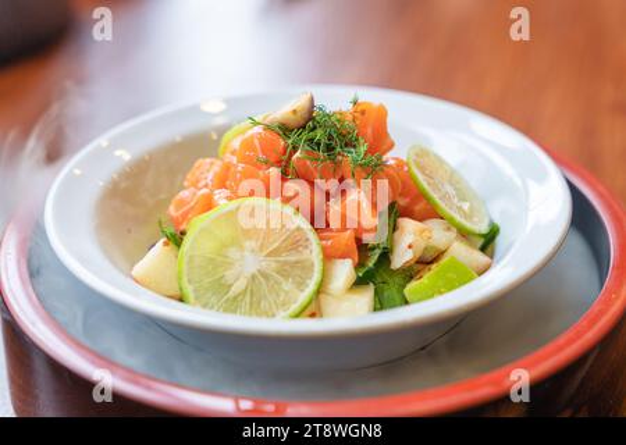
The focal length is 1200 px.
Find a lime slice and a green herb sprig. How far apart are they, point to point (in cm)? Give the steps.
Lime slice: at (251, 260), depth ≈ 39.5 cm
Green herb sprig: at (326, 142), depth ≈ 42.0 cm
Offset across the image ≈ 4.8 cm
Depth offset = 42.0 - 39.5 = 2.5 cm
Straight-line distance = √(offset across the image² + depth offset²) = √(4.8² + 2.5²) = 5.4 cm
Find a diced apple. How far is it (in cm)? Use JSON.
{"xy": [438, 280], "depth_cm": 39.6}
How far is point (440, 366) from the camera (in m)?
0.385
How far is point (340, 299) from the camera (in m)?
0.392
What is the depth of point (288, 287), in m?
0.391
